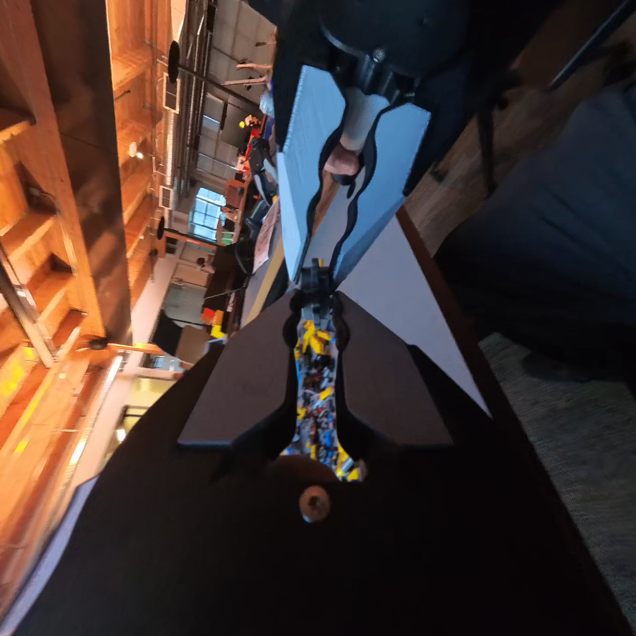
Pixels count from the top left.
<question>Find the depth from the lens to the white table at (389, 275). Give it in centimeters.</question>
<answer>Looks like 35.1 centimeters.</answer>
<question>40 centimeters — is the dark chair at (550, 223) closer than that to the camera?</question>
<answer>yes</answer>
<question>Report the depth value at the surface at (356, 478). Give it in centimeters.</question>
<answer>Estimated at 32.0 centimeters.</answer>
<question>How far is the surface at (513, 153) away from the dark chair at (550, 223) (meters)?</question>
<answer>They're about 0.963 meters apart.</answer>
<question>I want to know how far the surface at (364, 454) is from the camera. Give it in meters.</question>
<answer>The camera is 0.071 meters from the surface at (364, 454).</answer>
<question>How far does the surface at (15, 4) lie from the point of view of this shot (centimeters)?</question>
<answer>242.7 centimeters or so.</answer>
